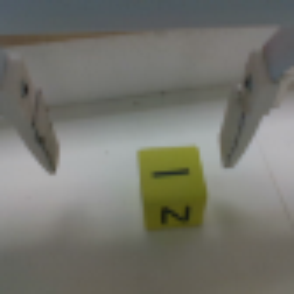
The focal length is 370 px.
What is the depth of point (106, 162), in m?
0.244
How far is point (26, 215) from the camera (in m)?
0.223
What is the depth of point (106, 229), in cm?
21.7
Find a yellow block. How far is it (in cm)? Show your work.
Location: (173, 183)
Opposite edges: (173, 148), (173, 225)
Size in the image = 225 - 148 = 77 px
Actual size ≈ 4.3 cm
Depth = focal length · actual size / size in the image = 370 · 4.3 / 77 = 20.7 cm
